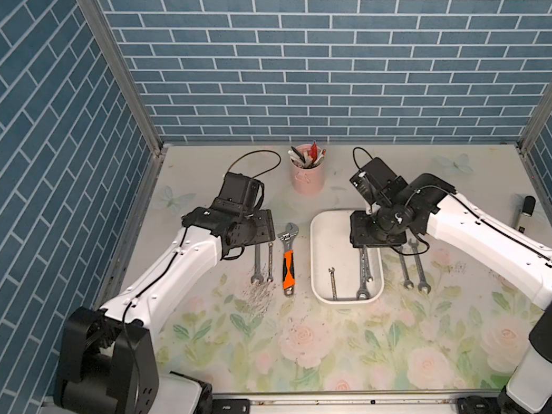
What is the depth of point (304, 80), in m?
1.09
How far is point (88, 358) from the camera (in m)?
0.46
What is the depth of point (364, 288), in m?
0.93
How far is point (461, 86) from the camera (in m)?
1.10
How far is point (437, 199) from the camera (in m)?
0.56
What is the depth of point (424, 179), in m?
0.59
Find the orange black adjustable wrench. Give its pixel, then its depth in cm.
(291, 230), 101.9 cm
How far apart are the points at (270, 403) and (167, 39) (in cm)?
88.3
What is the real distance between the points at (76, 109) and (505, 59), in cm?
106.7
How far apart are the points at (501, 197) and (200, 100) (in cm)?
91.7
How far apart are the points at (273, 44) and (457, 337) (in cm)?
83.0
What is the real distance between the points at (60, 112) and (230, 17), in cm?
43.4
